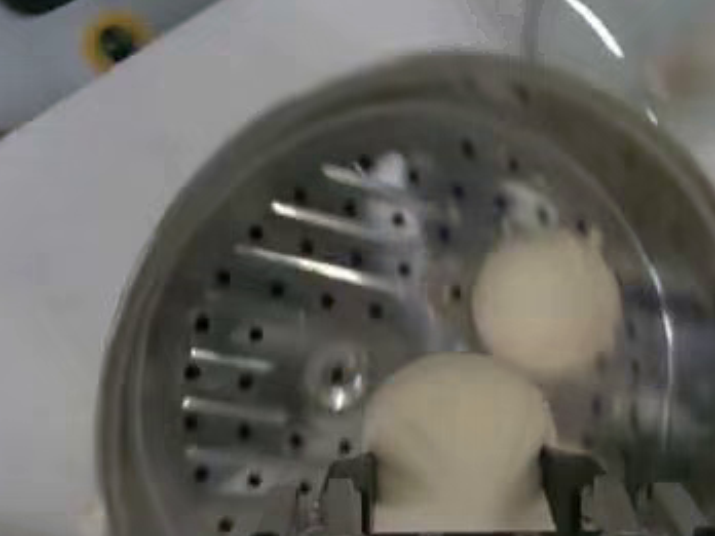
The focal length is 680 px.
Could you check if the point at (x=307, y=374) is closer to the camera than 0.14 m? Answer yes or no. No
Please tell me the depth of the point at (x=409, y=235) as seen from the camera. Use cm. Approximately 33.9 cm
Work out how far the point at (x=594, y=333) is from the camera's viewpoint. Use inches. Approximately 13.3 in
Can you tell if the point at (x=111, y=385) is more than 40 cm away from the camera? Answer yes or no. No
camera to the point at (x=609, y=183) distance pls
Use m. Approximately 0.343 m
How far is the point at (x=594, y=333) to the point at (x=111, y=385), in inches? Approximately 9.0 in
